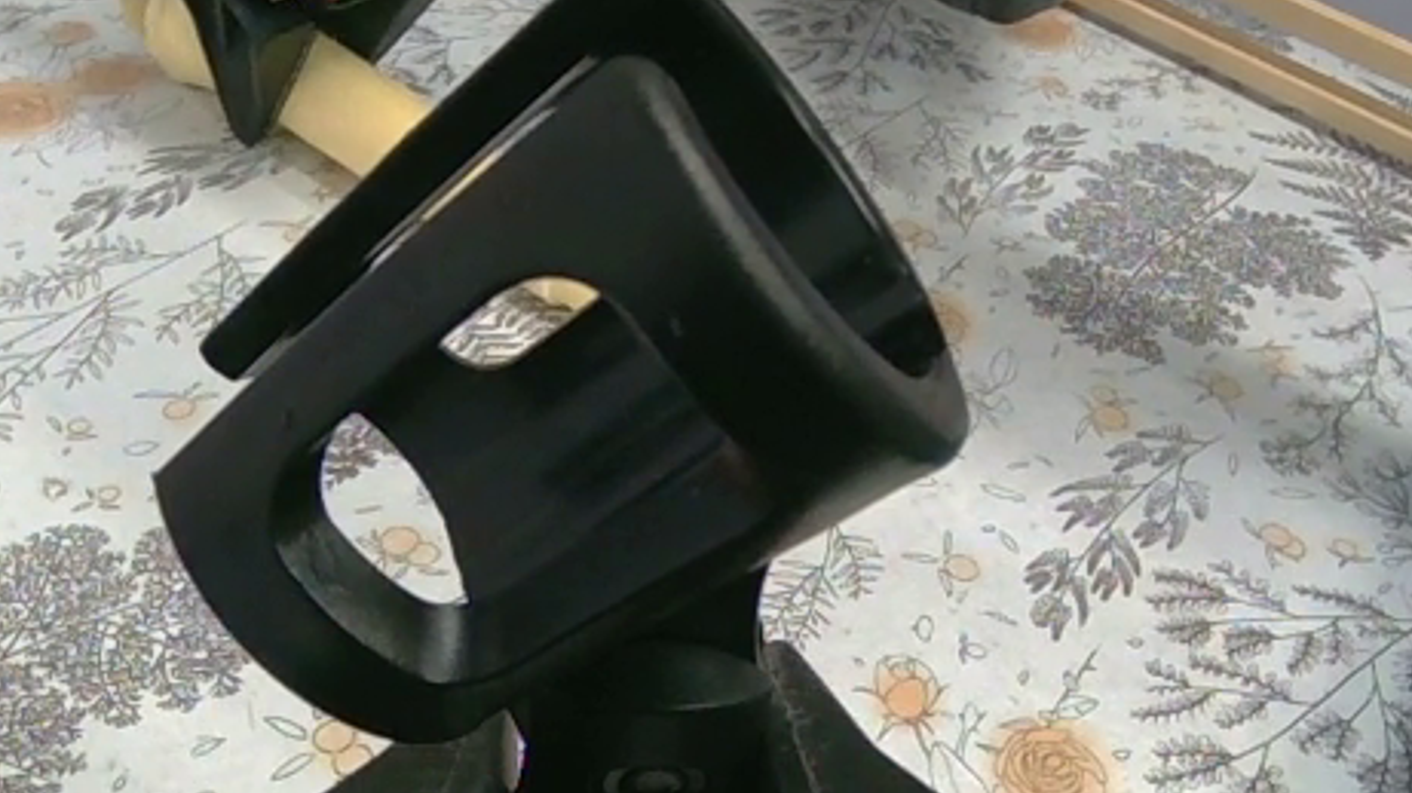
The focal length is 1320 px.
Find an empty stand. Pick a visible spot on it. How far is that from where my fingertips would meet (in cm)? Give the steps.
Where the fingertips would meet: pixel (645, 654), depth ≈ 14.9 cm
Empty stand: pixel (709, 231), depth ≈ 7.0 cm
Forward = object depth - fingertip depth = 7.0 - 14.9 = -7.9 cm
Right of the fingertips ≈ 0.5 cm
Down from the fingertips ≈ -3.2 cm
Distance = √(forward² + right² + down²) = √((-7.9)² + 0.5² + (-3.2)²) = 8.5 cm
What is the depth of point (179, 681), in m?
0.303
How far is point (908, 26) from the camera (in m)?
0.585
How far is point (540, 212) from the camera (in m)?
0.073
